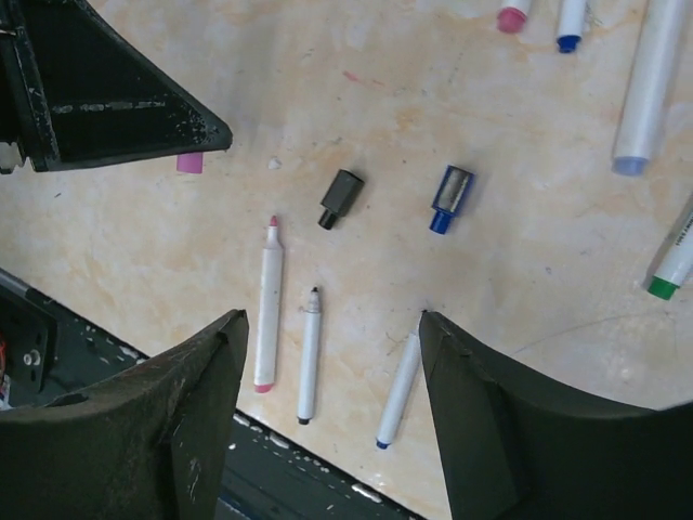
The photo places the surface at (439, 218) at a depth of 21.2 cm.
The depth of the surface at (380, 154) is 23.0 cm.
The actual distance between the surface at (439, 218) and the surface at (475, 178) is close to 2.7 cm.
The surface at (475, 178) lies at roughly 21.2 cm from the camera.
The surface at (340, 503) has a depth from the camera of 25.9 cm.
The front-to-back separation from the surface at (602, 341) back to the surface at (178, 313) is 10.5 cm.
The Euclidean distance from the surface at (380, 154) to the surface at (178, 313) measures 18.2 cm.
